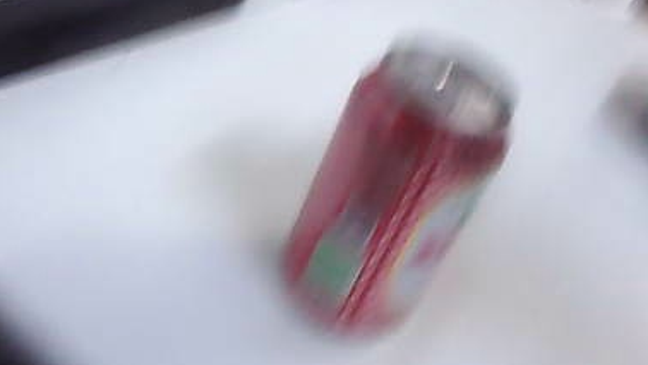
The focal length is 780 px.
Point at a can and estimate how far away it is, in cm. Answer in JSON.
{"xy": [419, 143], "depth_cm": 27.4}
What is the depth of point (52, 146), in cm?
36.3
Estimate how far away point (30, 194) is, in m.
0.34
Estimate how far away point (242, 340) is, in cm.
31.1
